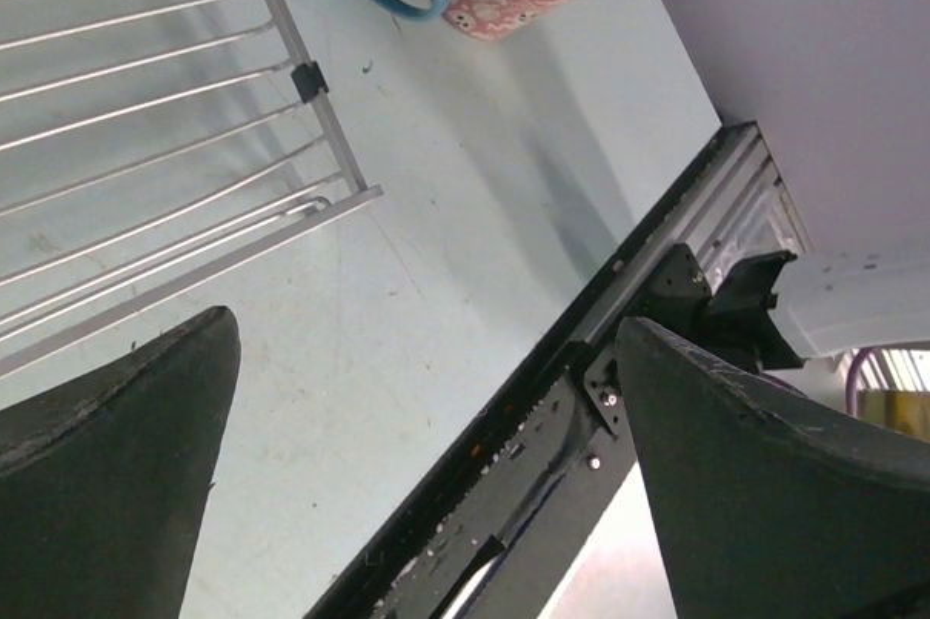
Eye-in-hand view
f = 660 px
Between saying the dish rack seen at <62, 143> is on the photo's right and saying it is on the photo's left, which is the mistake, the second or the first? the first
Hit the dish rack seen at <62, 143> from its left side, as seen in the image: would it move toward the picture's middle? yes
